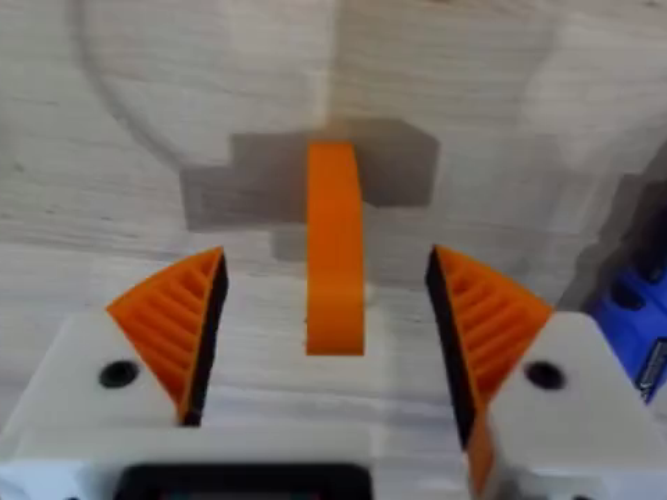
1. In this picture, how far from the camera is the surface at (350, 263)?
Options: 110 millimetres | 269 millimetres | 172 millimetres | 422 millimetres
172 millimetres
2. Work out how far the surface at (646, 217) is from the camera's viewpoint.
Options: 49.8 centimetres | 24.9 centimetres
24.9 centimetres
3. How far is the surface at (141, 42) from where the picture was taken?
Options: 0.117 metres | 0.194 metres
0.194 metres
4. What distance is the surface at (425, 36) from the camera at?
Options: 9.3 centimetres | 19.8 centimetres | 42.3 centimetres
19.8 centimetres
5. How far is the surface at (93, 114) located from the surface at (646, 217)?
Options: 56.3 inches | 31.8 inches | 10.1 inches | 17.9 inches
10.1 inches
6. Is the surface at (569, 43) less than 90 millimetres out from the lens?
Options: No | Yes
No
